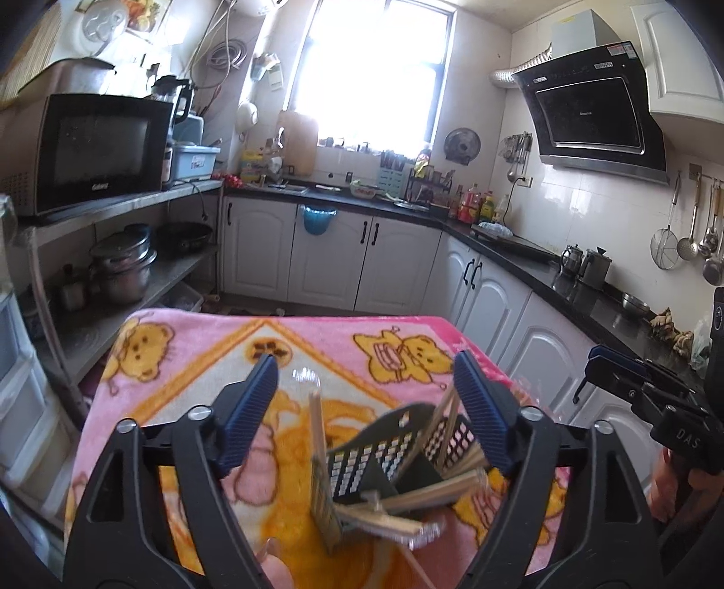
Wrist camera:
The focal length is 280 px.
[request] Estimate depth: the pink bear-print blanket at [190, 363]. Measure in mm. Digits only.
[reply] 405
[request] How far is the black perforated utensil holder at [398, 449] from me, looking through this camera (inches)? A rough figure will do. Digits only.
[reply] 10
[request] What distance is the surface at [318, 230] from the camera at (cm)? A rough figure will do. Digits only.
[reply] 142
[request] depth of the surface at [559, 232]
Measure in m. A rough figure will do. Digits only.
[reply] 1.25
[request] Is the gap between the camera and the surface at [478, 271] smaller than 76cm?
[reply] no
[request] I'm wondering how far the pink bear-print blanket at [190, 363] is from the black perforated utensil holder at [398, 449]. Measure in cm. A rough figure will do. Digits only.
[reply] 37
